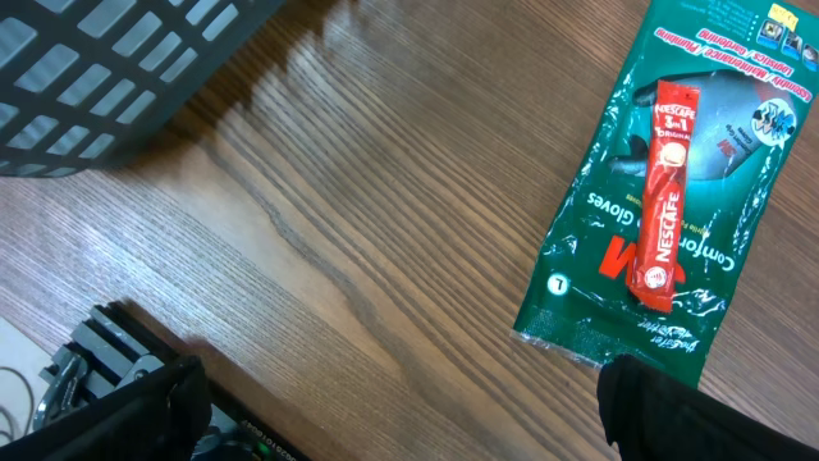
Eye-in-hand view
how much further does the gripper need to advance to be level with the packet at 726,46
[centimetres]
About 24.5 cm along the axis.
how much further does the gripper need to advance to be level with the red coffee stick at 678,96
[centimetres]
About 22.8 cm along the axis.
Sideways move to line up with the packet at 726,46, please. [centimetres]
About 22.1 cm to the right, I think.
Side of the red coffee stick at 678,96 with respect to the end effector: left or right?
Hmm, right.
